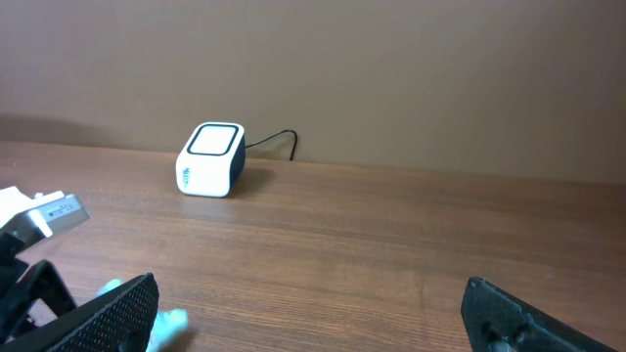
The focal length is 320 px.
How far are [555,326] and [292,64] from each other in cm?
55.0

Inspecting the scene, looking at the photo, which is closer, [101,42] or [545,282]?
[545,282]

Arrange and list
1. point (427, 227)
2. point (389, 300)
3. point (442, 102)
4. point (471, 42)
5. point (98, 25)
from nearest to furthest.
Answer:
1. point (389, 300)
2. point (427, 227)
3. point (471, 42)
4. point (442, 102)
5. point (98, 25)

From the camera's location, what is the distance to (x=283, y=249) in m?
0.391

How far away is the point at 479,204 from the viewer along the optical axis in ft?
1.594

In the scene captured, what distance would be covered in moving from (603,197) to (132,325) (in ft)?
2.219

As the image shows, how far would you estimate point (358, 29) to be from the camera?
0.518 metres

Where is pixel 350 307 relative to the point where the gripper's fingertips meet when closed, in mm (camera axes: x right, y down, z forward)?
(40, 96, 217)

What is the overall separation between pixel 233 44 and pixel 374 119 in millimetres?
285

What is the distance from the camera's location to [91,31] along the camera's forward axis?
589mm

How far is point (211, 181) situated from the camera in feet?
1.606

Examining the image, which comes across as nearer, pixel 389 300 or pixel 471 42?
pixel 389 300

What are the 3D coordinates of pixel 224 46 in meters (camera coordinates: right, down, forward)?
(-0.153, -0.229, 0.564)

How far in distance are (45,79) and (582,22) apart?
3.176 feet

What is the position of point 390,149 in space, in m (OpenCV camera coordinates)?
(0.152, -0.049, 0.600)

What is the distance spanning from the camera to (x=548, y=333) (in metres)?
0.062

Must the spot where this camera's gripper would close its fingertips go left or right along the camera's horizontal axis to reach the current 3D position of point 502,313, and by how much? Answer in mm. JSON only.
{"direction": "right", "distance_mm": 47}

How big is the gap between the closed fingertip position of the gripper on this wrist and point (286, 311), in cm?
23.6

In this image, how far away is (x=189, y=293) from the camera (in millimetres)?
327

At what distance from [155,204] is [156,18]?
0.336m

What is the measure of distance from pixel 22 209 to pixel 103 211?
0.267 meters

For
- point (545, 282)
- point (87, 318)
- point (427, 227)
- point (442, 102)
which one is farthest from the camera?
point (442, 102)

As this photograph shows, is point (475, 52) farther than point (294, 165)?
No

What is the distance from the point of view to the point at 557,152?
21.82 inches

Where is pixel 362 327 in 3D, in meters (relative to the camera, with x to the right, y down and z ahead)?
(0.048, 0.141, 0.293)

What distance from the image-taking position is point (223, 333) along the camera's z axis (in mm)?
286

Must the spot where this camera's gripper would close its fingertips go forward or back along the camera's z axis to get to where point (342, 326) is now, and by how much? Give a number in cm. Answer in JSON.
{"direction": "forward", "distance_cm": 19.9}
